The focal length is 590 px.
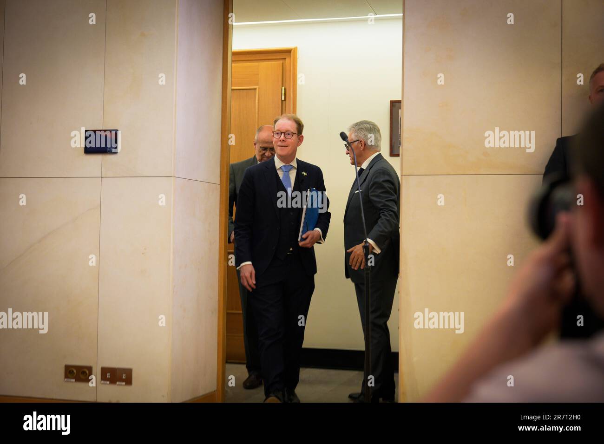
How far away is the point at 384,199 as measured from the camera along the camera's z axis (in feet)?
11.1

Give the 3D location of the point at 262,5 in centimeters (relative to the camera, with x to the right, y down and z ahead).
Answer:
(-28, -154, 423)

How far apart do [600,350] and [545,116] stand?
8.84 feet

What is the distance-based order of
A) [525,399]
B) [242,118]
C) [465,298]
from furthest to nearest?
[242,118], [465,298], [525,399]

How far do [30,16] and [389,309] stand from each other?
8.30ft

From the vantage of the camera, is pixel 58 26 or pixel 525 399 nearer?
pixel 525 399

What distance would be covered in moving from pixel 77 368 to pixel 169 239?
0.81 m

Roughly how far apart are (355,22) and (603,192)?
4.43 m

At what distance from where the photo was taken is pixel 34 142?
3.09m

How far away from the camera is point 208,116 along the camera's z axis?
3.26 meters

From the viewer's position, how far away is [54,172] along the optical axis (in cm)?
305

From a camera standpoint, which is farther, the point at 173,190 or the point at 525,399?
the point at 173,190

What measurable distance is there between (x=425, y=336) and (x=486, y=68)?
129 centimetres

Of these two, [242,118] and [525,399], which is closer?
[525,399]

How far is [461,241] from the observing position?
2777 millimetres

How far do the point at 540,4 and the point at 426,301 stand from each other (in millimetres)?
1463

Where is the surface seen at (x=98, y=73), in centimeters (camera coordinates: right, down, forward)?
(-104, -76, 302)

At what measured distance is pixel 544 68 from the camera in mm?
2717

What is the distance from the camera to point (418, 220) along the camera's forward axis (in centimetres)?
282

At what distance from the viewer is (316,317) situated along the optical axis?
456 centimetres

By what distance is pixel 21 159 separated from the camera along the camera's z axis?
3102 mm

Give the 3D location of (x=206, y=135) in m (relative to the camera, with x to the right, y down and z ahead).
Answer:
(-0.52, -0.47, 3.24)

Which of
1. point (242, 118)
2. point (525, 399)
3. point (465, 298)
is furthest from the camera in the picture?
point (242, 118)
